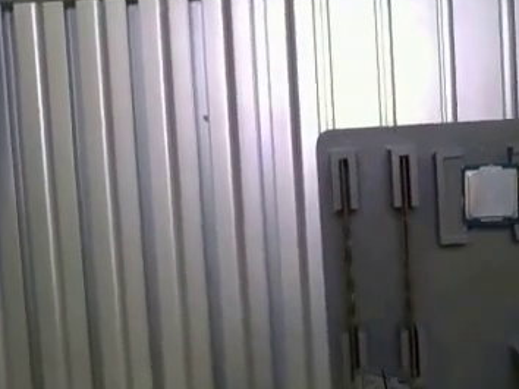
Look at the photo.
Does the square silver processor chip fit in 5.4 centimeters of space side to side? Yep.
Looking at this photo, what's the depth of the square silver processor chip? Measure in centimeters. 35.3 centimeters.
